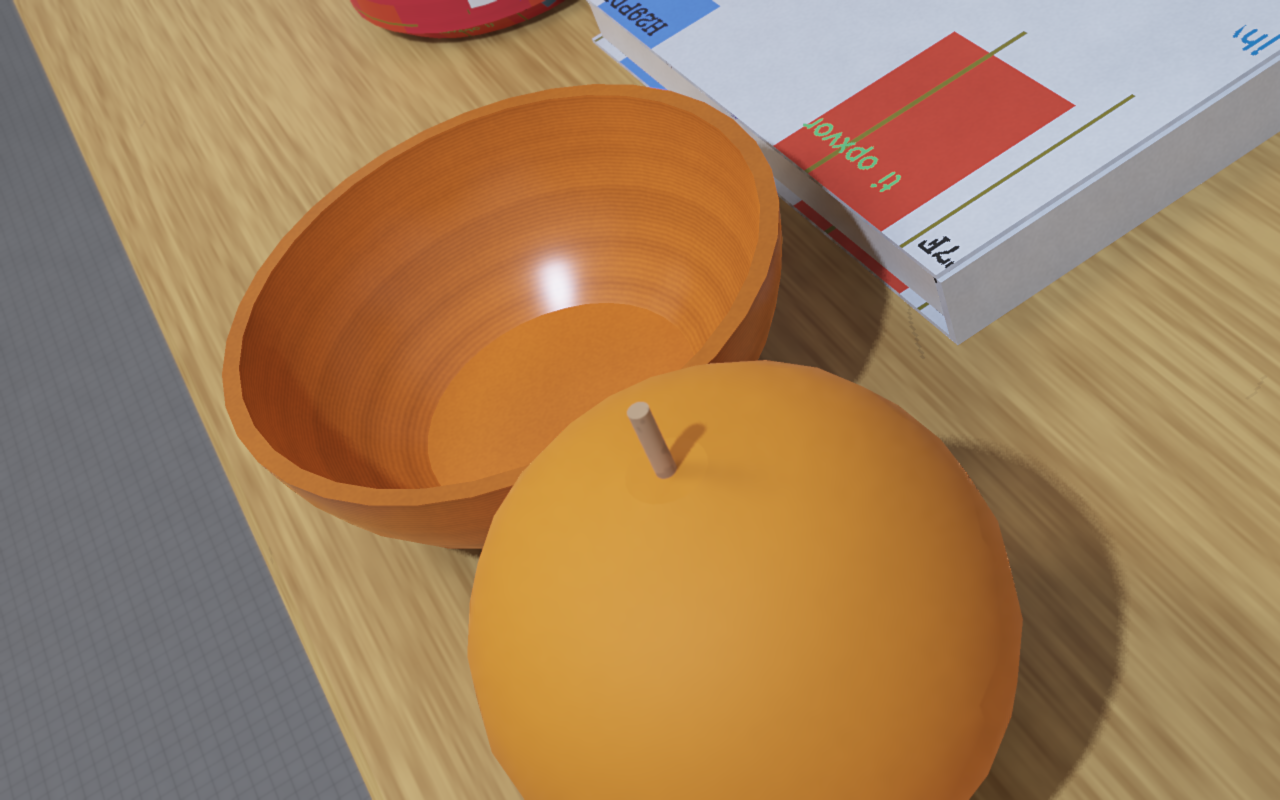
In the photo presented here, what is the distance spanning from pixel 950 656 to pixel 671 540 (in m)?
0.033

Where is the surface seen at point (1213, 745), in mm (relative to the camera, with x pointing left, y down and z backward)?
(-73, 44, -218)

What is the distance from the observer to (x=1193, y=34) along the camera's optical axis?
0.289 meters

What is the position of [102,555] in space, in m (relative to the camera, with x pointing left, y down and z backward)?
(0.541, 0.157, -1.728)

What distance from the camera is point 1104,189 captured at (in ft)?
0.904

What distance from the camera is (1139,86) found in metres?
0.284

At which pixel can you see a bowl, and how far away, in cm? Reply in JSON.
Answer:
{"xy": [498, 299], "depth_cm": 31.2}

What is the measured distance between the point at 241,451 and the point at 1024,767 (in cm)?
16.1

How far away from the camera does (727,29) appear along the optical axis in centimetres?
33.4

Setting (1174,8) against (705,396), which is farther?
(1174,8)

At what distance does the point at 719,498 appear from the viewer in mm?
188

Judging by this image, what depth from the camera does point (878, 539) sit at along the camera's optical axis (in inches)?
7.33

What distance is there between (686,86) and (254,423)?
11.9 centimetres

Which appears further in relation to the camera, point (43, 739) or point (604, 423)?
point (43, 739)

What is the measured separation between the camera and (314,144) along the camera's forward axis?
383 millimetres

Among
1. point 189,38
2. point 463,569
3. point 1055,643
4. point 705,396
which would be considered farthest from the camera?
point 189,38

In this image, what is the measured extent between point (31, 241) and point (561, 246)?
2032 mm

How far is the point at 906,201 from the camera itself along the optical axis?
11.14 inches
